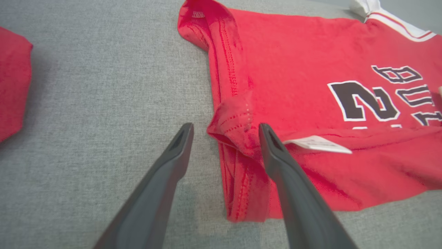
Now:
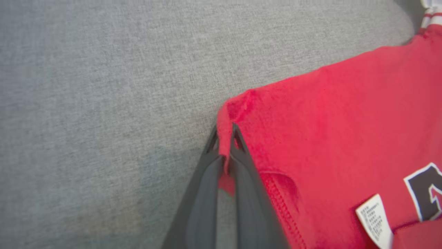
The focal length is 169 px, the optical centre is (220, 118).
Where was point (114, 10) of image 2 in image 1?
[167, 23]
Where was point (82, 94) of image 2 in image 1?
[132, 70]
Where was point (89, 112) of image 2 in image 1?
[134, 82]
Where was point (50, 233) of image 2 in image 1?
[78, 159]
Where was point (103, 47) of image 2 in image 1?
[153, 44]
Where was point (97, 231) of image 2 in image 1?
[115, 166]
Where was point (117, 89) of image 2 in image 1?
[157, 72]
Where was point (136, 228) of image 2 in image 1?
[145, 170]
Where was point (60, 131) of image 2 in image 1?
[110, 90]
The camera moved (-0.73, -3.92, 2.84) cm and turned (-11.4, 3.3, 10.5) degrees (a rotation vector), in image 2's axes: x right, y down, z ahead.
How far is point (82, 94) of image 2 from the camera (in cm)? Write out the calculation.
In image 1: (132, 70)
Lens distortion: small
Without the rotation = (132, 70) rotated by (11.4, -3.3, -10.5) degrees = (101, 49)
Shift in y = 49 - 94 = -45 px
Pixels from centre = 49 - 118 = -69 px
Depth = (focal length × move down - pixels from centre × move ahead) / shift = (169 × (-3.92) - (-69) × 2.84) / (-45) = (-662.48 - (-195.96)) / (-45) = -466.52 / (-45) = 10.4 cm
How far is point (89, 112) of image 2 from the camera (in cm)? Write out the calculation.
In image 1: (134, 82)
Lens distortion: small
Without the rotation = (134, 82) rotated by (11.4, -3.3, -10.5) degrees = (107, 62)
Shift in y = 62 - 112 = -50 px
Pixels from centre = 62 - 118 = -56 px
Depth = (focal length × move down - pixels from centre × move ahead) / shift = (169 × (-3.92) - (-56) × 2.84) / (-50) = (-662.48 - (-159.04)) / (-50) = -503.44 / (-50) = 10.1 cm
